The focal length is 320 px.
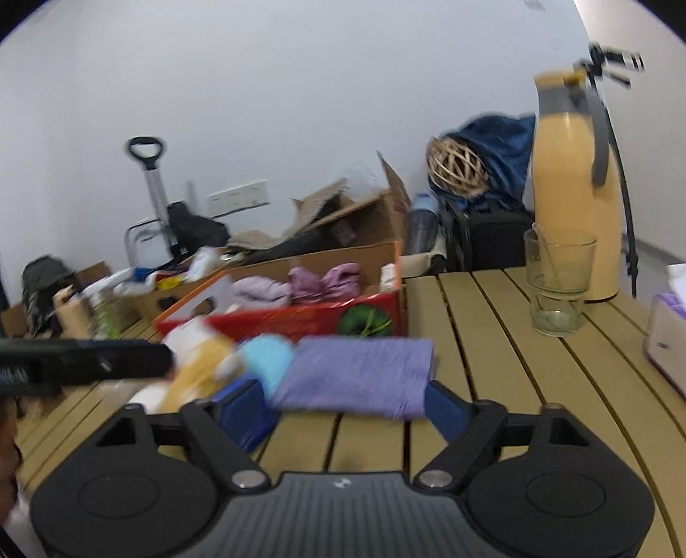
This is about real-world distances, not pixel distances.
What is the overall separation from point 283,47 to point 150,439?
1.266 meters

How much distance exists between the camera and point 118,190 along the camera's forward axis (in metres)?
1.140

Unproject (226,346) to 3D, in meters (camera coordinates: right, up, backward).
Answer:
(-0.107, -0.032, -0.275)

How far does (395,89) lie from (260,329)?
3.159 feet

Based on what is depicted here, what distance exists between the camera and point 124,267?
51.08 inches

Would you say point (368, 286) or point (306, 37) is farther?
point (306, 37)

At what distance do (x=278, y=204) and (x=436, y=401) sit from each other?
3.629ft

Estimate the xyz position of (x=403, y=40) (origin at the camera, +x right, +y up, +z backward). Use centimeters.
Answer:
(20.4, 93.0, -78.9)

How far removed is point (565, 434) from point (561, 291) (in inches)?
10.45

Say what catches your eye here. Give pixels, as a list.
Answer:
- trolley handle (145, 150)

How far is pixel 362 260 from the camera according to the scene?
1.747ft

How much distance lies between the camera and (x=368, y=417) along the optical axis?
25.9cm

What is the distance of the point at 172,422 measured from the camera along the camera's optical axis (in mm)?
84

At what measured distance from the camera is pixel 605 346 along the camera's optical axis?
253mm

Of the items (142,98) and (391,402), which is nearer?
(391,402)

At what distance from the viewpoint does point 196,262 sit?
58.8 cm

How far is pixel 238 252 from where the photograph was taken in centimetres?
82.0

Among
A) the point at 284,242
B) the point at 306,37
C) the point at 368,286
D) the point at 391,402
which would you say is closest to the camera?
the point at 391,402
